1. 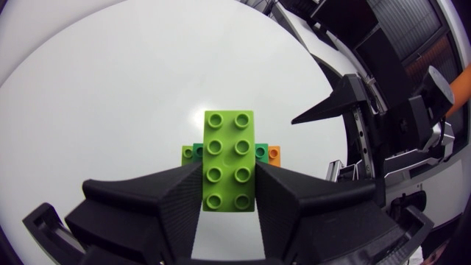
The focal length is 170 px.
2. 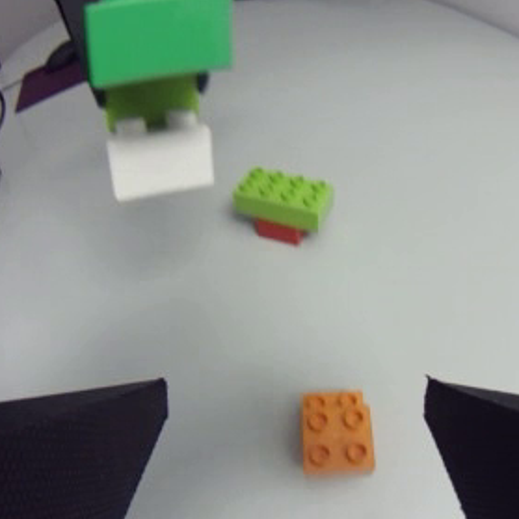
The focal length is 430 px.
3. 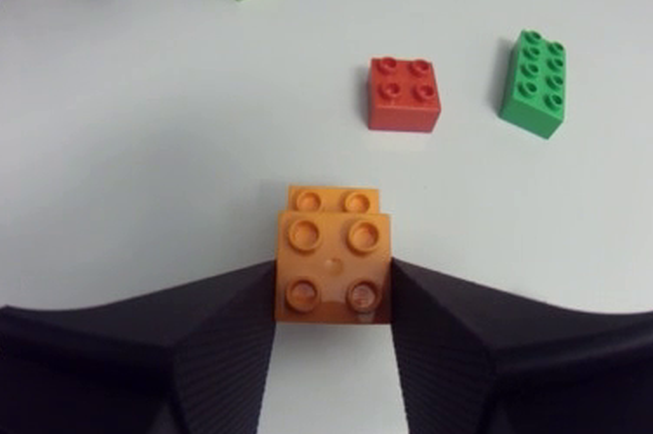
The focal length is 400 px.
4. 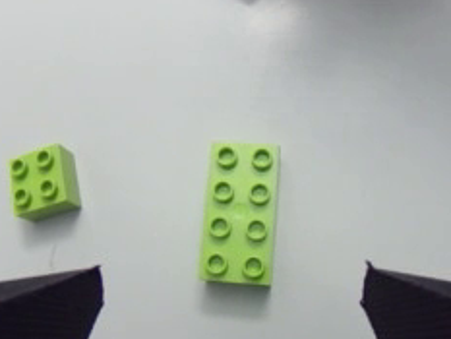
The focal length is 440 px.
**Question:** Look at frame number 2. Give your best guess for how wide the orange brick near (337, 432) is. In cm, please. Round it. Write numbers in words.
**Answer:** three centimetres

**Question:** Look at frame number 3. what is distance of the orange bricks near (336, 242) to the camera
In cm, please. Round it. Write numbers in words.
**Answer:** eleven centimetres

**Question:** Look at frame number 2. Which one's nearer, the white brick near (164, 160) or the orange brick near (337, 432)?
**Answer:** the white brick

